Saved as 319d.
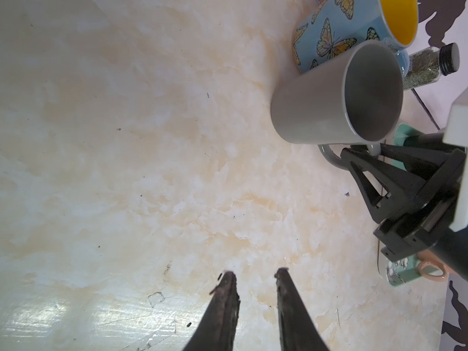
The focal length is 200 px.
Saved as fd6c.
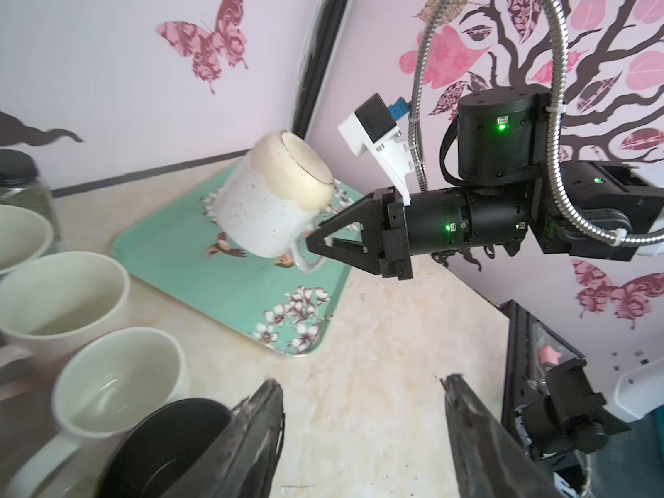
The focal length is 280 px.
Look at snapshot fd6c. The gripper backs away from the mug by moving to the right.
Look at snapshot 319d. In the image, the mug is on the right.
